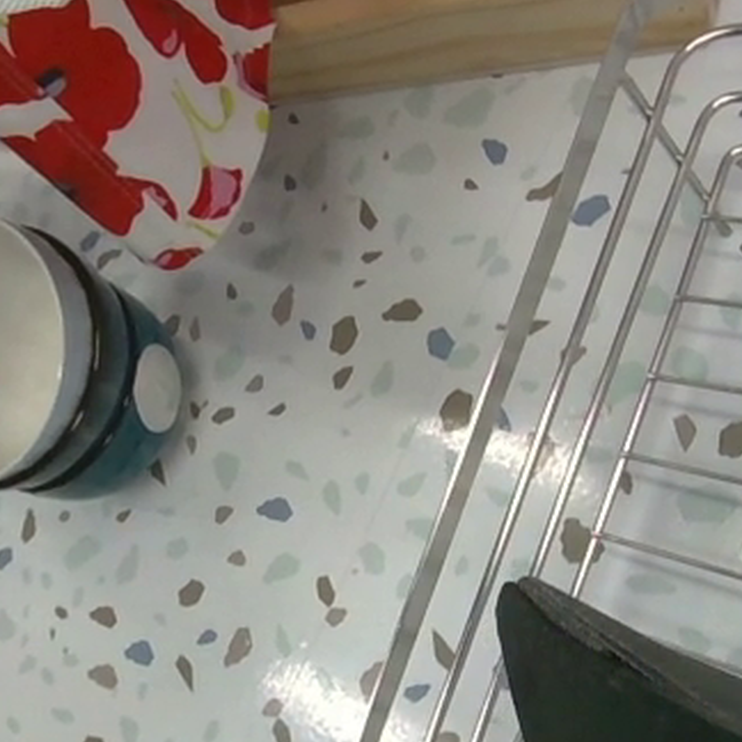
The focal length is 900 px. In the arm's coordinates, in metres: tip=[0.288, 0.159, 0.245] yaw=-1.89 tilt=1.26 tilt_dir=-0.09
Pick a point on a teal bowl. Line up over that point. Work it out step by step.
Teal bowl: pixel (117, 408)
Going straight down, the gripper lands at: (592, 697)
Offset right in the picture ≈ -0.174 m
Offset up in the picture ≈ 0.130 m
Picture right, in the arm's axes = (cos(yaw), sin(yaw)) = (cos(-1.89), sin(-1.89)) = (-0.314, -0.949)
Picture up, in the arm's axes = (-sin(yaw), cos(yaw)) = (0.949, -0.314)
Move = offset right * picture right + offset up * picture up = -0.174 * (-0.314, -0.949) + 0.130 * (0.949, -0.314) = (0.178, 0.124) m
Target = tip + move = (0.288, 0.159) + (0.178, 0.124) = (0.466, 0.283) m
Distance to move = sqrt(0.178^2 + 0.124^2) = 0.217 m
Lined up to begin with (within 0.02 m)? 0.217 >= 0.02, so no
